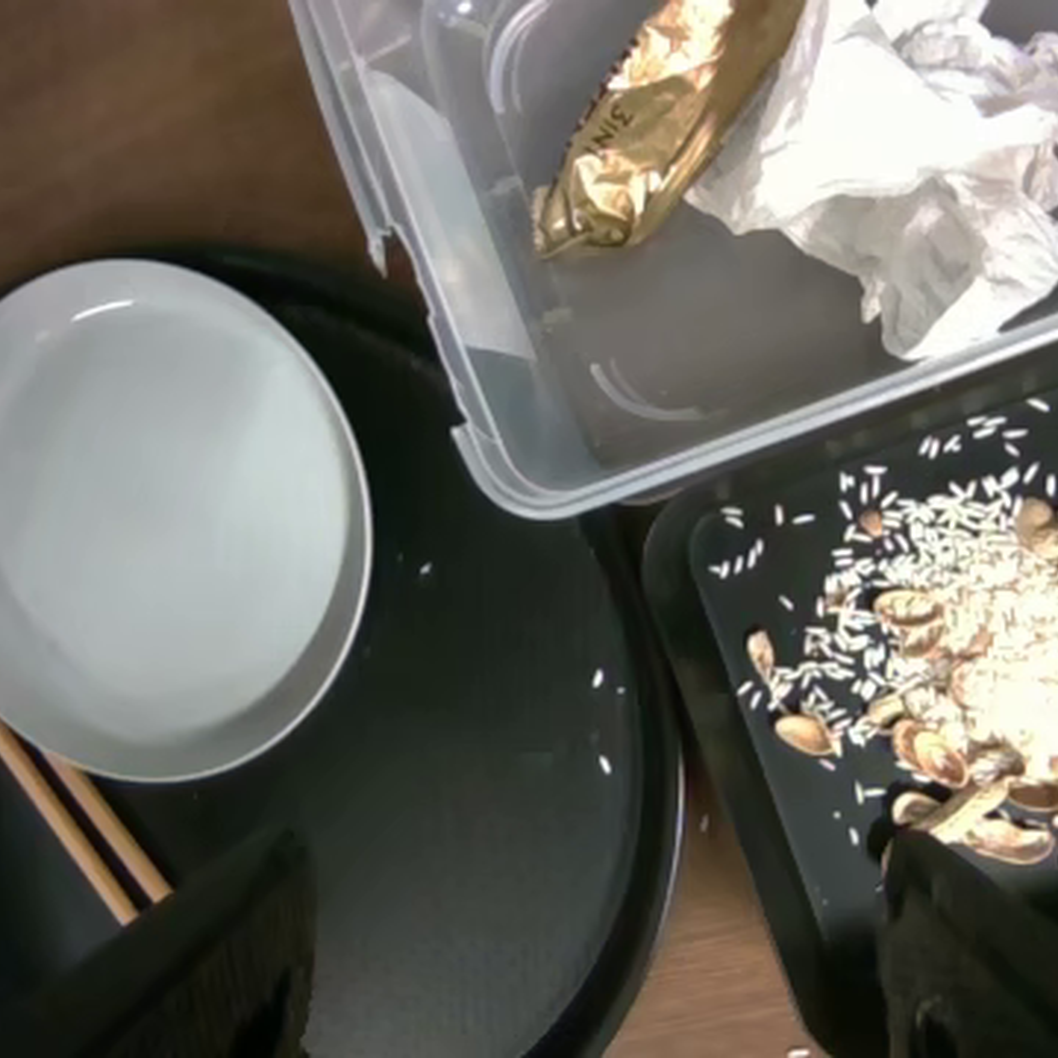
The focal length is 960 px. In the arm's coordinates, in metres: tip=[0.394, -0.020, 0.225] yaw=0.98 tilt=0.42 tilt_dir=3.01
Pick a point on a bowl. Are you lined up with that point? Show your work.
Bowl: pixel (139, 501)
Going straight down, the gripper lands at: (727, 598)
Offset right in the image ≈ -0.221 m
Offset up in the image ≈ 0.030 m
Image right, in the arm's axes = (cos(yaw), sin(yaw)) = (cos(0.98), sin(0.98)) = (0.557, 0.830)
Image up, in the arm's axes = (-sin(yaw), cos(yaw)) = (-0.830, 0.557)
Move = offset right · image right + offset up · image up = -0.221 · (0.557, 0.830) + 0.030 · (-0.830, 0.557) = (-0.148, -0.167) m
Goal = tip + move = (0.394, -0.020) + (-0.148, -0.167) = (0.246, -0.187) m
Distance to move = √((-0.148)² + (-0.167)²) = 0.223 m
Lined up (within 0.02 m)? 0.223 ≥ 0.02, so no
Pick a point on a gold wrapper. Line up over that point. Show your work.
Gold wrapper: pixel (712, 42)
Going straight down, the gripper lands at: (727, 598)
Offset right in the image ≈ -0.005 m
Offset up in the image ≈ 0.170 m
Image right, in the arm's axes = (cos(yaw), sin(yaw)) = (cos(0.98), sin(0.98)) = (0.557, 0.830)
Image up, in the arm's axes = (-sin(yaw), cos(yaw)) = (-0.830, 0.557)
Move = offset right · image right + offset up · image up = -0.005 · (0.557, 0.830) + 0.170 · (-0.830, 0.557) = (-0.144, 0.091) m
Goal = tip + move = (0.394, -0.020) + (-0.144, 0.091) = (0.250, 0.071) m
Distance to move = √((-0.144)² + 0.091²) = 0.170 m
Lined up to begin with (within 0.02 m)? 0.170 ≥ 0.02, so no
